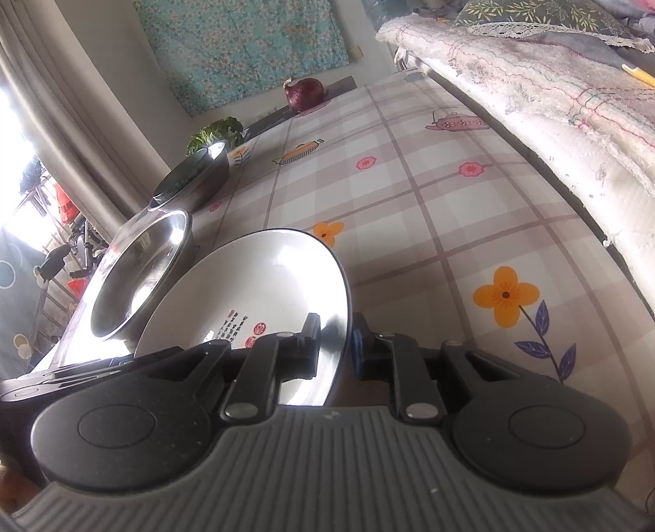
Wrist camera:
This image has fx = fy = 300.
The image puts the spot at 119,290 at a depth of 34.4 centimetres.
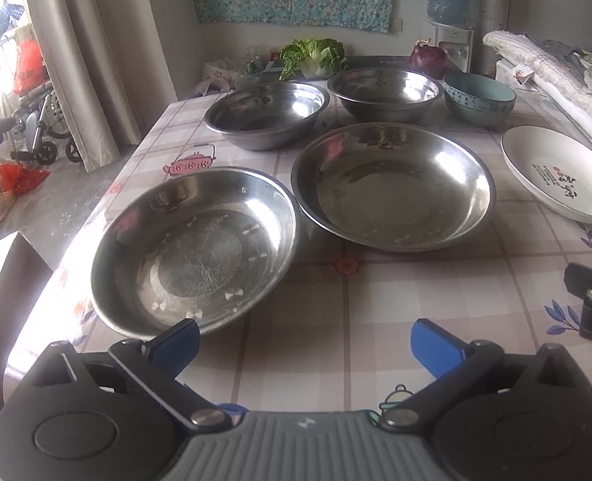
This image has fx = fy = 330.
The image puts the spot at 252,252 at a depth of 28.6 centimetres.
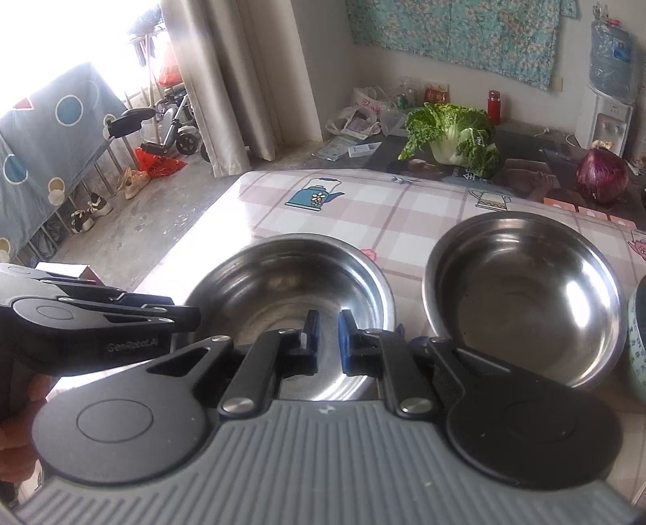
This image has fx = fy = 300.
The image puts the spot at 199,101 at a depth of 123.6 centimetres.
